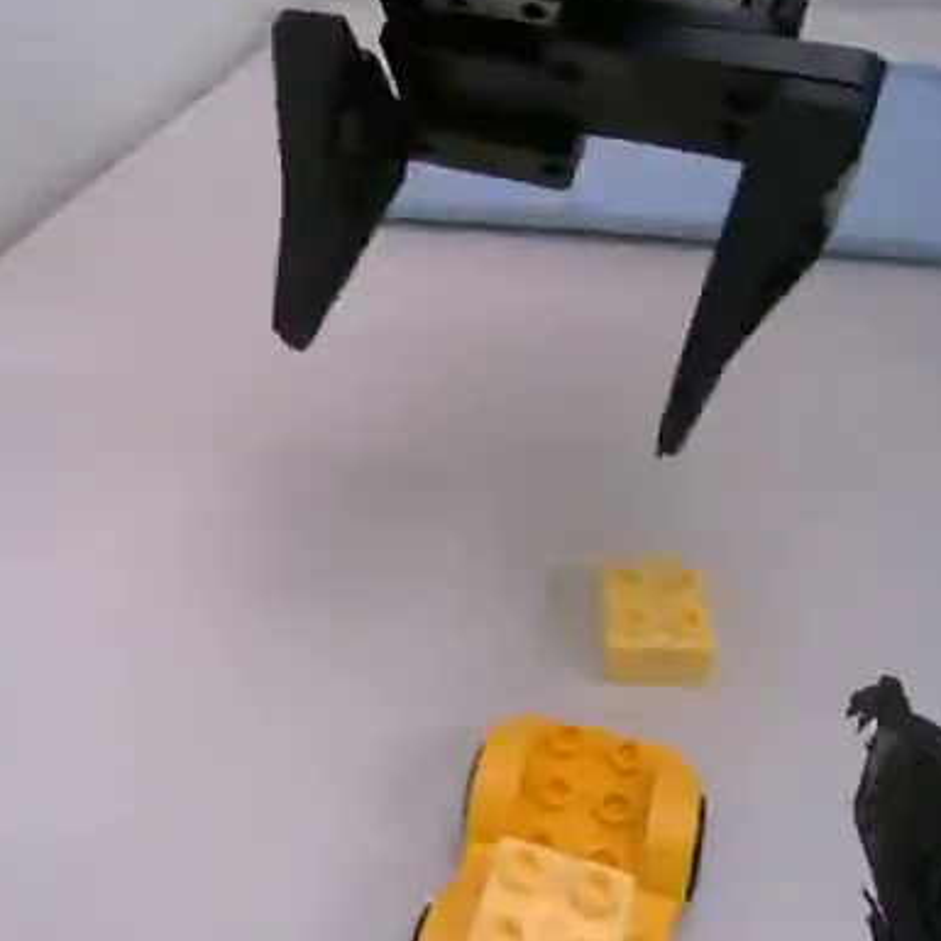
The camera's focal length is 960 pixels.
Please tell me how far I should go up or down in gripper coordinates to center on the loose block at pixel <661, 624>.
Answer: 11.3 centimeters down
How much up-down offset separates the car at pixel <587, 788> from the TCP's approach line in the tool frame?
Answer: 12.2 centimeters down
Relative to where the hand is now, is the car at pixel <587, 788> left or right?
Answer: right
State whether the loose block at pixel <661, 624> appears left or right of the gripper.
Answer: right
